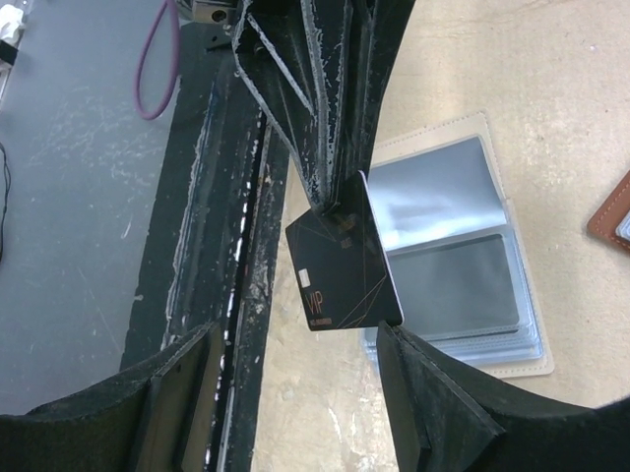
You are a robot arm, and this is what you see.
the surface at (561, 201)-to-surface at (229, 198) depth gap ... 121 mm
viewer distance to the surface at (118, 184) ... 449 mm
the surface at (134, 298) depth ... 391 mm
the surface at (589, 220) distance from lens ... 237 mm
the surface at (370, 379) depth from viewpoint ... 276 mm
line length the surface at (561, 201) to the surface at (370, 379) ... 159 mm
